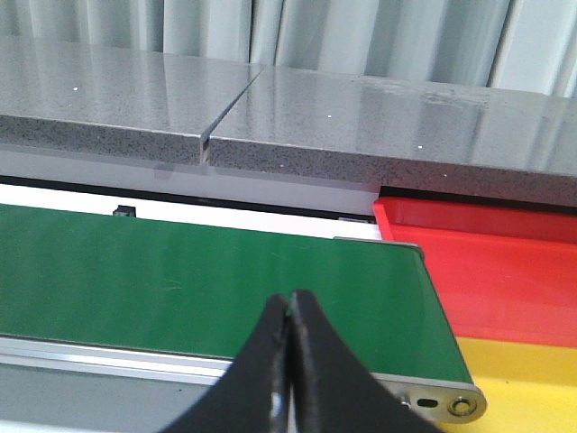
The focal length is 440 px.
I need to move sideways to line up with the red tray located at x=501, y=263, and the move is 0.24 metres to the right.
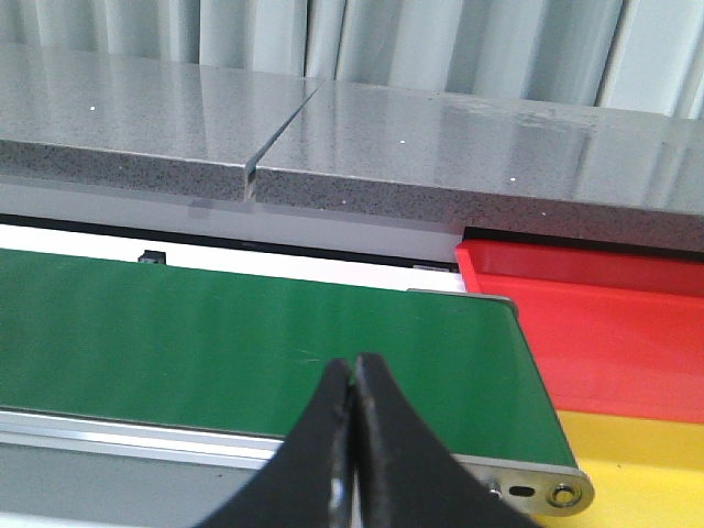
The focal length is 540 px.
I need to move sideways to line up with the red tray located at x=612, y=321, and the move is 0.24 metres to the right.
